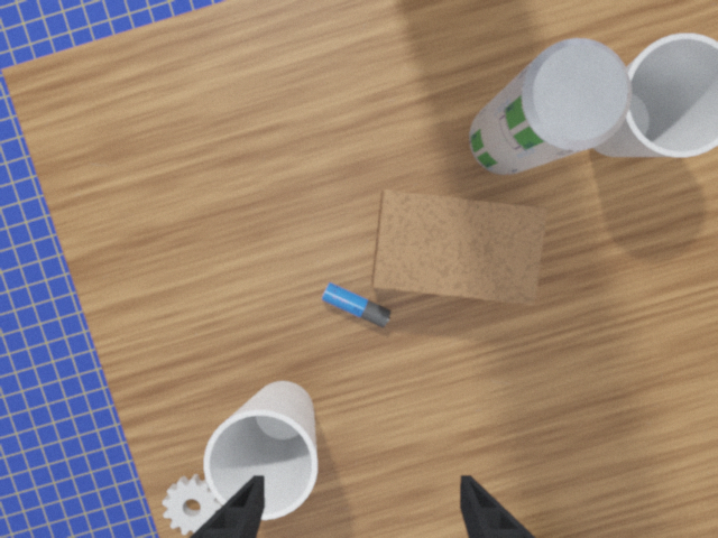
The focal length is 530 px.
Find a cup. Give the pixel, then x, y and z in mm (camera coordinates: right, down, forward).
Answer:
(266, 448), at (-67, 130, 385)

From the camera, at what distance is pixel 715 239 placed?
15.50 inches

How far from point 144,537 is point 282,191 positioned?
1.032 meters

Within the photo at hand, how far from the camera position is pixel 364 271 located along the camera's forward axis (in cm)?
39.6

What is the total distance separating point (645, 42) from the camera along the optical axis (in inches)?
15.07

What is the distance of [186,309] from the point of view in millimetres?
399

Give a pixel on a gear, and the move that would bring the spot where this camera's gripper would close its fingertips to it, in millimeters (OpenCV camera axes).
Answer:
(181, 508), offset (-134, 126, 272)

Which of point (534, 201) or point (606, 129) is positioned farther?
point (534, 201)

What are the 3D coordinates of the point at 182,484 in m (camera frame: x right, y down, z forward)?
(-0.132, 0.162, 0.400)

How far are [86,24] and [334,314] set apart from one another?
3.153 feet

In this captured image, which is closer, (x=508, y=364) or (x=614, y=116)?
(x=614, y=116)

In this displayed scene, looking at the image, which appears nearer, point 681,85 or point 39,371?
point 681,85

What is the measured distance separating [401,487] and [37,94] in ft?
1.297

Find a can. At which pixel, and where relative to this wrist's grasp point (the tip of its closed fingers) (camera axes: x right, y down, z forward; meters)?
[553, 108], offset (0.092, -0.131, 0.125)

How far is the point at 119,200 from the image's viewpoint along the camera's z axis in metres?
0.392

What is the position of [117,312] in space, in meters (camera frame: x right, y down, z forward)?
(-0.180, 0.032, 0.399)

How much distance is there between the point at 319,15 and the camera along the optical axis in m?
0.382

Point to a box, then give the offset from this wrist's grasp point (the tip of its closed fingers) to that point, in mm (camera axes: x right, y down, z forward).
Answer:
(458, 247), offset (64, -68, 220)

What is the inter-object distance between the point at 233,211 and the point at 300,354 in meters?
0.117

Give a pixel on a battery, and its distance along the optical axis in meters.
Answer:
(357, 305), 0.384 meters

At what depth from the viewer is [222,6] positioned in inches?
15.01

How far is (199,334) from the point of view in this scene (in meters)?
0.400
